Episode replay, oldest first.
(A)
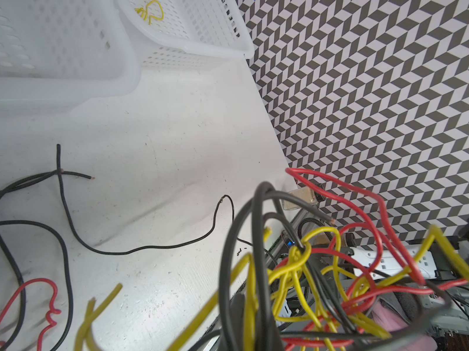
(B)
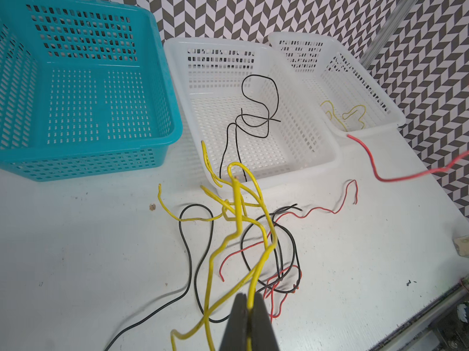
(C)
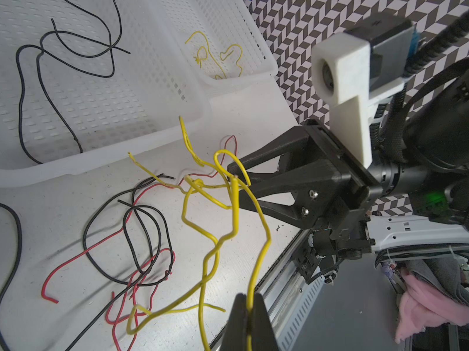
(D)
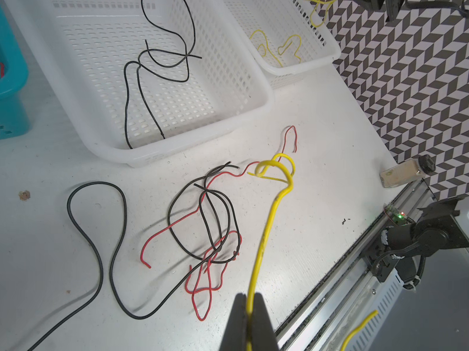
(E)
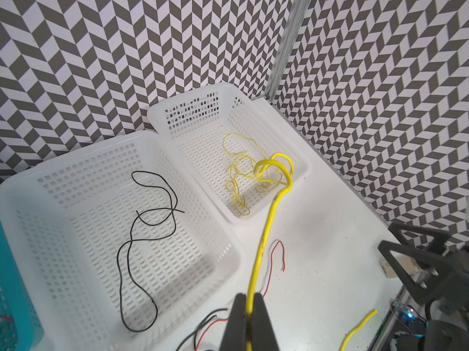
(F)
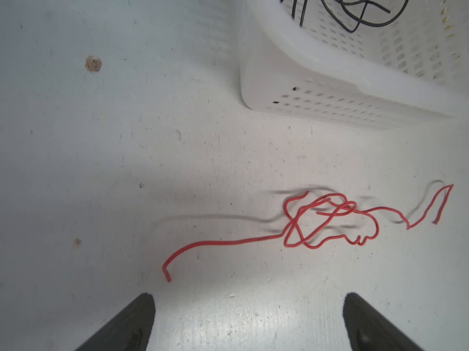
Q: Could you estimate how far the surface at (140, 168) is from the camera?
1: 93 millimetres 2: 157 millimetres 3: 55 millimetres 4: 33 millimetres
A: 2
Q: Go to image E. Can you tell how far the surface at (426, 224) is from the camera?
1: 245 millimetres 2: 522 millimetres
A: 2
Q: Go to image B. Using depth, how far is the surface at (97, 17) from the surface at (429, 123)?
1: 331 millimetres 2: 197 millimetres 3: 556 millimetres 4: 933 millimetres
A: 4
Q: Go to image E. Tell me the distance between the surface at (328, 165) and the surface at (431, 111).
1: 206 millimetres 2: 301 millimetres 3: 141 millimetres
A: 2
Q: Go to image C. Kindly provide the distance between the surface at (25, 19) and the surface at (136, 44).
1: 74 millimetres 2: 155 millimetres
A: 2
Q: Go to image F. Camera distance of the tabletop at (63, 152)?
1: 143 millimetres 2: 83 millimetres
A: 1
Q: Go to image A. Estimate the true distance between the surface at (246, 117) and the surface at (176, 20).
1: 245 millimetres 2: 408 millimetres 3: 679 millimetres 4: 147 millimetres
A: 1
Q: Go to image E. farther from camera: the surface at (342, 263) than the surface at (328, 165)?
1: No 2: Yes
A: 1
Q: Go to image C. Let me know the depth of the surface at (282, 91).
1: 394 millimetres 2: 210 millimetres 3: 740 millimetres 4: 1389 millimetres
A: 3
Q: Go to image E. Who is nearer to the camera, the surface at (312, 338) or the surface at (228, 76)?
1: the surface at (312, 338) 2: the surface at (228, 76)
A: 1
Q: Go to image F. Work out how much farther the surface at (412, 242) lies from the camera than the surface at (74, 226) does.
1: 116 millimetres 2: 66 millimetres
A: 1
